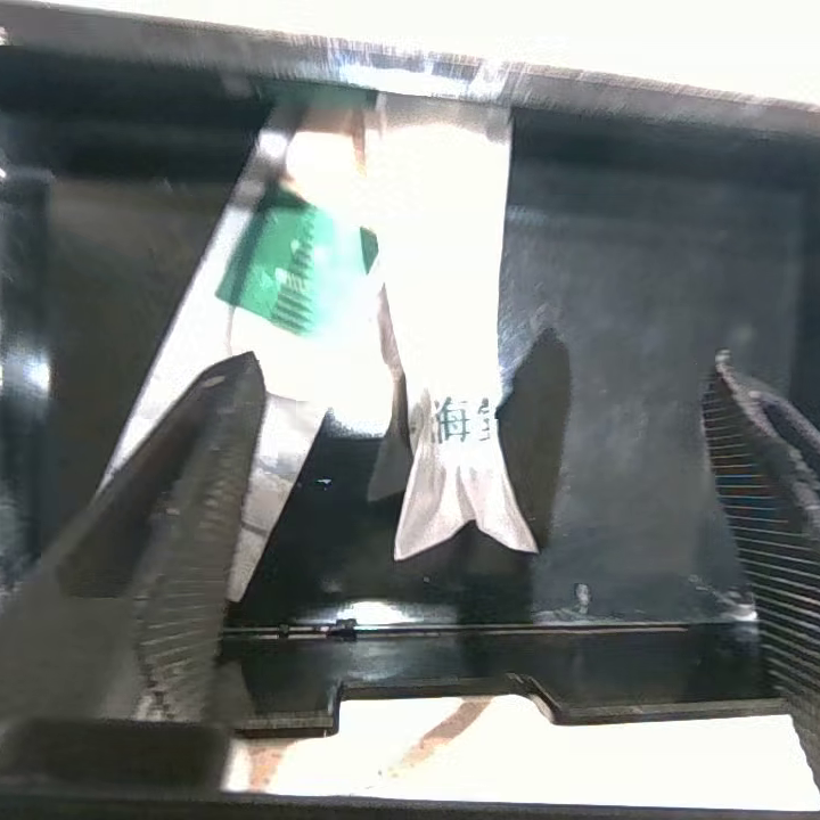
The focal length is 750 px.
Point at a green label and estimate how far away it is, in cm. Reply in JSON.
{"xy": [304, 254], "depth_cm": 16.5}
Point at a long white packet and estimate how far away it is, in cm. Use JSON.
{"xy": [441, 146], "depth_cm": 15.8}
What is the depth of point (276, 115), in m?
0.162
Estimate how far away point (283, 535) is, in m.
0.176
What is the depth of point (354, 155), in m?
0.165
